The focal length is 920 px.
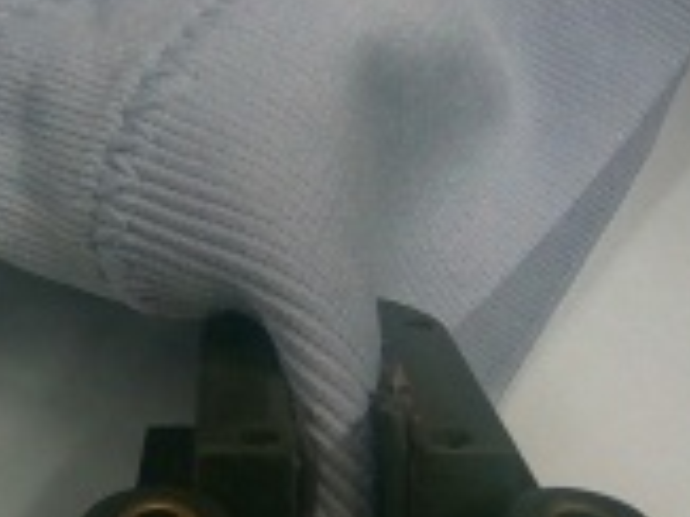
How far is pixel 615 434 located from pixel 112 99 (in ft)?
0.303

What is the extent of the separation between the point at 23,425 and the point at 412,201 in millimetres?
64

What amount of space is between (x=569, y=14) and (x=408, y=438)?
8.7 centimetres

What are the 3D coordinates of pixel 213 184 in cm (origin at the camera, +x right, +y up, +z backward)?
(-1.4, 0.7, -9.4)

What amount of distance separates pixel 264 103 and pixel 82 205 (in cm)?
2.2

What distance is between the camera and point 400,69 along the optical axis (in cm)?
11.7

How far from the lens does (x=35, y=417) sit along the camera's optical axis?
0.130 m

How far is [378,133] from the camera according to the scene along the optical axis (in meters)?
0.116

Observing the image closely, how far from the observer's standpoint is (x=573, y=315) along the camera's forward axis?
0.494ft

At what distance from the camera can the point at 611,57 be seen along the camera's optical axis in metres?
0.149

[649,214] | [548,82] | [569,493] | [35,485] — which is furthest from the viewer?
[649,214]

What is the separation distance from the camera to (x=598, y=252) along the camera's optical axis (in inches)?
6.25

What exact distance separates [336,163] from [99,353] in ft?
0.179

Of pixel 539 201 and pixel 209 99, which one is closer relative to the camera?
pixel 209 99

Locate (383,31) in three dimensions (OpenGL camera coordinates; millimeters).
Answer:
(4, 26, -112)

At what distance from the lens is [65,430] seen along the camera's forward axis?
0.130 metres

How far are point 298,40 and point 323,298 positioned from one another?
2.9 centimetres

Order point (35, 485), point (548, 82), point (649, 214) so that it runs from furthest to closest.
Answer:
point (649, 214)
point (548, 82)
point (35, 485)

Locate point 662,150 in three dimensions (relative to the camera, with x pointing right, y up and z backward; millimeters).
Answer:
(55, 18, -173)

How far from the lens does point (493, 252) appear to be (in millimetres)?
136

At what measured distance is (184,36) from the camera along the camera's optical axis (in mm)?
99

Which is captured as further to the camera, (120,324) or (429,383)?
(120,324)

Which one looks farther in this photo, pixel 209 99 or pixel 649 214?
pixel 649 214
